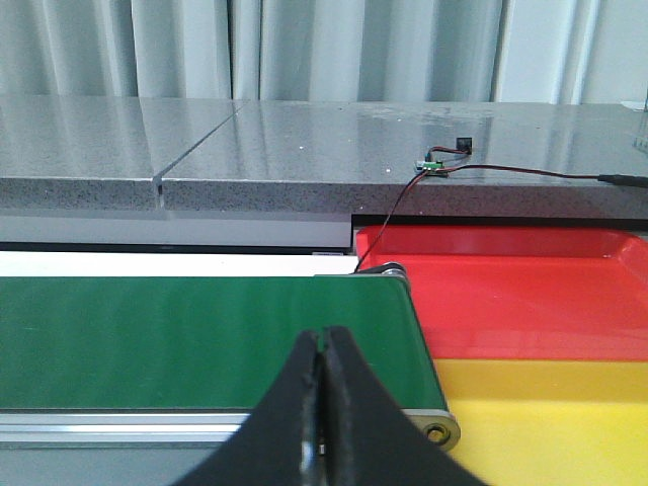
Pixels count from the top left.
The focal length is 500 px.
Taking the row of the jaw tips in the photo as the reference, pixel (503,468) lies below it.
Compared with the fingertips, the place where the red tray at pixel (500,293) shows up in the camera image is higher.
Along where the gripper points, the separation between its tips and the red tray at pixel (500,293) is 36.7cm.
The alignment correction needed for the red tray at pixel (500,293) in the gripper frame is 18.1cm to the right and 17.1cm down.
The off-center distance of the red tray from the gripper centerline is 18.1cm to the right.
